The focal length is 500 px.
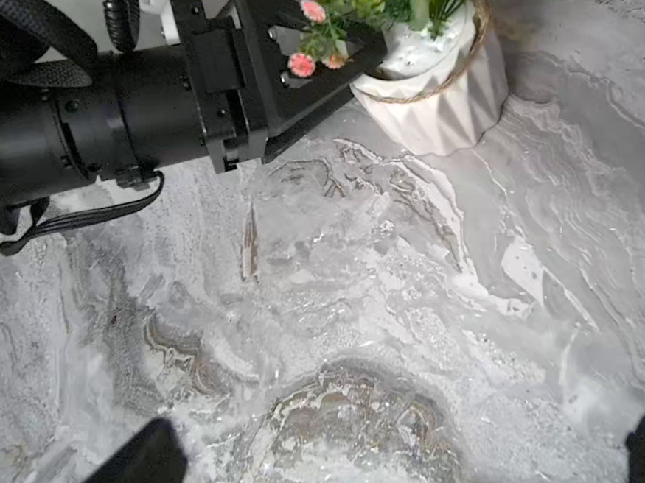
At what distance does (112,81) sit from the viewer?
0.23 meters

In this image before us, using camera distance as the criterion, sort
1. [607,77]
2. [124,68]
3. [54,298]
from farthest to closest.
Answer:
[54,298], [607,77], [124,68]

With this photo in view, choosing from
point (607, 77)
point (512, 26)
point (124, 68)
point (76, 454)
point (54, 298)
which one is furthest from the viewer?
point (54, 298)

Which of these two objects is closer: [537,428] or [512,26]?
[537,428]

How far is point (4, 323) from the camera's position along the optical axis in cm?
44.7

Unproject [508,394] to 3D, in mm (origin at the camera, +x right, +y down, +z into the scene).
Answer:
(98, 74, 257)

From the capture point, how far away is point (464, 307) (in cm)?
27.8

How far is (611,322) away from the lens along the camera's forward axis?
240mm

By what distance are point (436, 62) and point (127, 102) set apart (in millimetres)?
146

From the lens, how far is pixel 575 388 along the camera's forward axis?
242 mm

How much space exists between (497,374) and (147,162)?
20.2cm

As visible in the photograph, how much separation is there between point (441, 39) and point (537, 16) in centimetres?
11.7

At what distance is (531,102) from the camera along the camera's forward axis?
0.29 metres

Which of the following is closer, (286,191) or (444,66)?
(444,66)

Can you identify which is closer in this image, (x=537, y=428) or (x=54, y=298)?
(x=537, y=428)

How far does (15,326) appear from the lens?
0.44 metres

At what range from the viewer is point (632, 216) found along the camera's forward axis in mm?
246

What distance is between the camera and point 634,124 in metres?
0.26

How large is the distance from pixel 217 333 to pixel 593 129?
0.27m

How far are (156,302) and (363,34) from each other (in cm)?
23.7

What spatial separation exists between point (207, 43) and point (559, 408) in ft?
0.77

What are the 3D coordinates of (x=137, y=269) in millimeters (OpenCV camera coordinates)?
(-131, 16, 399)

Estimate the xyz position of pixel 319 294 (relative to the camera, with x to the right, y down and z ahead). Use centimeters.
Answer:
(0.1, 2.9, 32.3)
